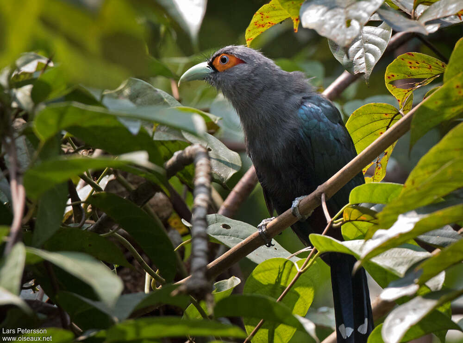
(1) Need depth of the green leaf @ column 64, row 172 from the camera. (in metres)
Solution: Approximately 0.550 metres.
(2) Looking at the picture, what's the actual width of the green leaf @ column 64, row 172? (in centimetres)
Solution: It measures about 4.2 centimetres.
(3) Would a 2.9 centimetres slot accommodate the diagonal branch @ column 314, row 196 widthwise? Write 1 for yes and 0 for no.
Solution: 1
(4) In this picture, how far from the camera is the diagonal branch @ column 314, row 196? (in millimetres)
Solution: About 748 millimetres.
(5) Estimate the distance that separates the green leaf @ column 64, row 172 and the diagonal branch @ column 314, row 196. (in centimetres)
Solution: approx 29.8 centimetres
